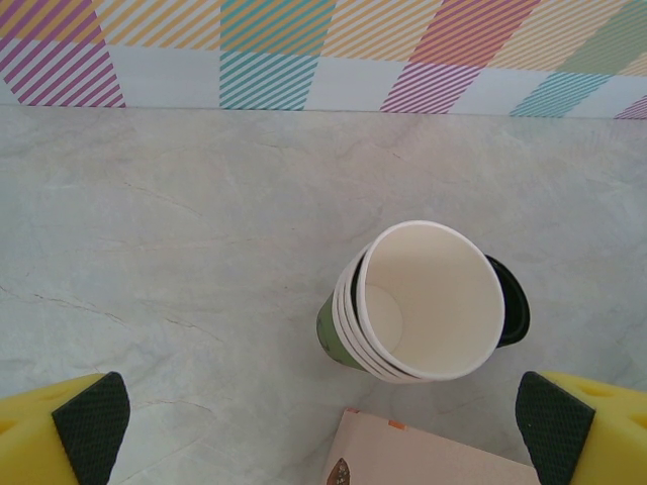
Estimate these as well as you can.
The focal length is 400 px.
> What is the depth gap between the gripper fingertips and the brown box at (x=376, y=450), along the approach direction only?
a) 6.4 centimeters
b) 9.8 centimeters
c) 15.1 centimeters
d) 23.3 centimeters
b)
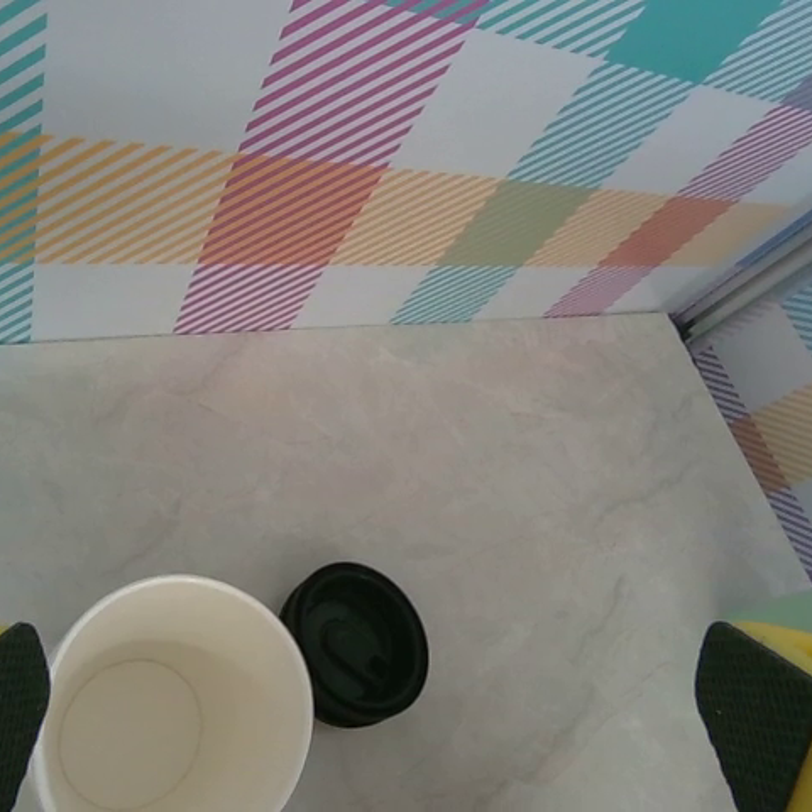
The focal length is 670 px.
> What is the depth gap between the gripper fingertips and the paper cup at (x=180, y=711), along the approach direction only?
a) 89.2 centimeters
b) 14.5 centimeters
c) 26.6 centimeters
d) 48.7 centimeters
b)
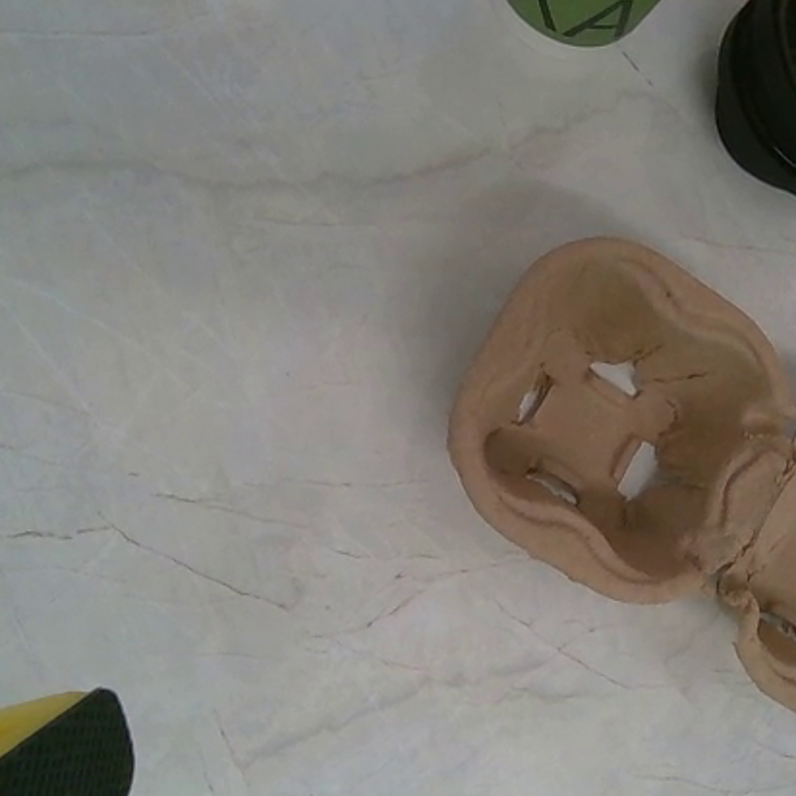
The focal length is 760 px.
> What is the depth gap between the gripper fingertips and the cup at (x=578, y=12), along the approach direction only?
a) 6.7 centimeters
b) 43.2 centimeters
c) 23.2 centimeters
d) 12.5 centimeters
c)
